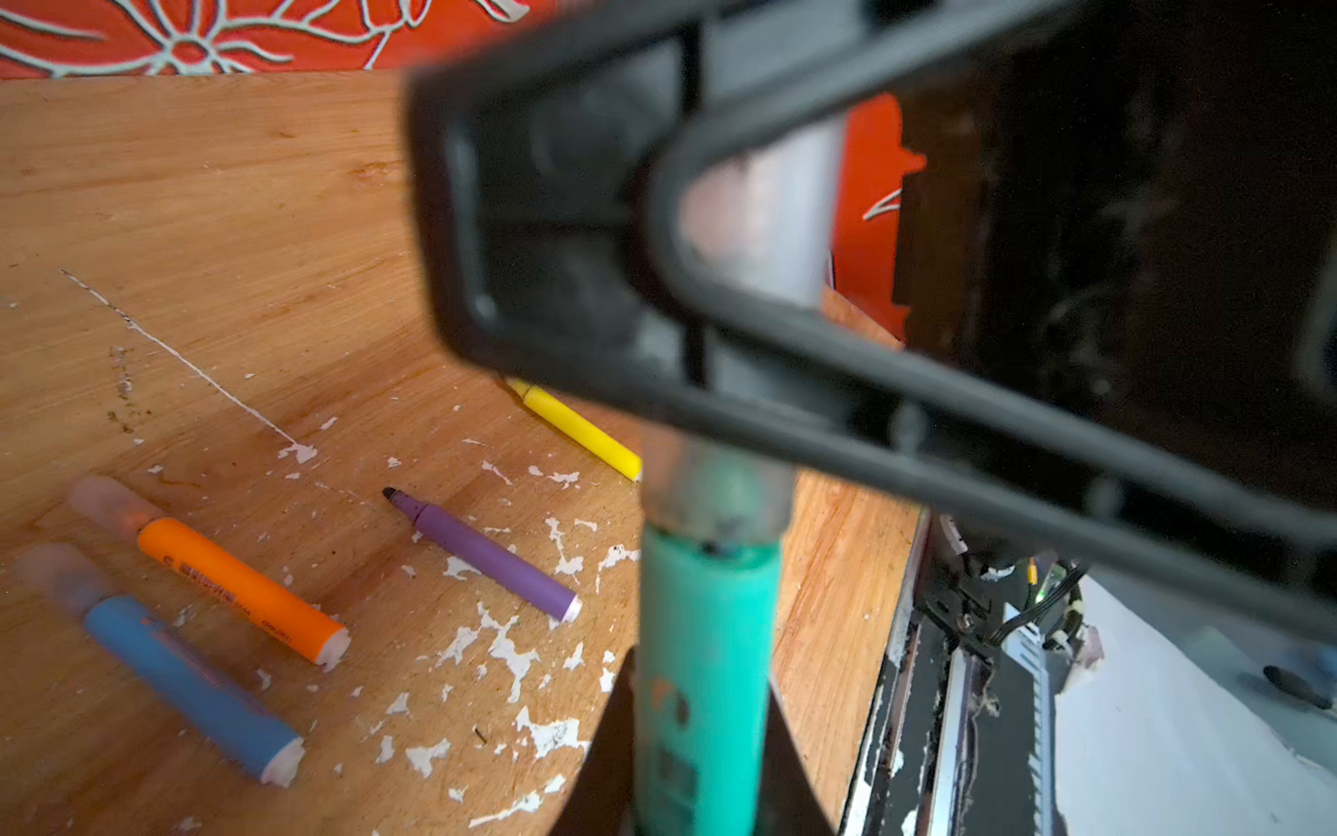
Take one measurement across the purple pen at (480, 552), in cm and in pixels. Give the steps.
Real size: about 12.4 cm
Endpoints: (383, 490), (577, 614)
Apparent size = sqrt((577 - 383)^2 + (614 - 490)^2) = 230 px
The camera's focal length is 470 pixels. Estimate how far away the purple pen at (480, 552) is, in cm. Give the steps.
Distance = focal length * real size / apparent size = 470 * 12.4 / 230 = 25.3 cm
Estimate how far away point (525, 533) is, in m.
0.280
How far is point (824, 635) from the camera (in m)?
0.314
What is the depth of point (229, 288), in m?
0.301
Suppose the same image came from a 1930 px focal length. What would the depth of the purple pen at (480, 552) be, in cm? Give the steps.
Distance = focal length * real size / apparent size = 1930 * 12.4 / 230 = 104.1 cm
